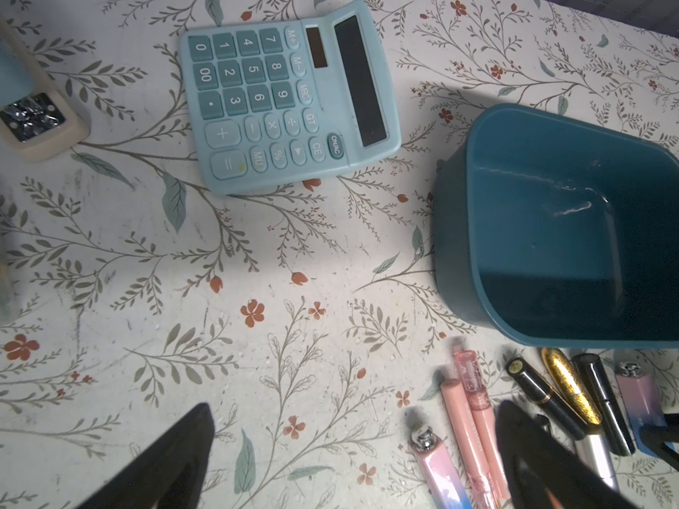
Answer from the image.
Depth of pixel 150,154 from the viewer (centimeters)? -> ~20.8 cm
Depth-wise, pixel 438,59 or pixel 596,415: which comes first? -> pixel 596,415
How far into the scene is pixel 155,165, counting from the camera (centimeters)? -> ~20.7 cm
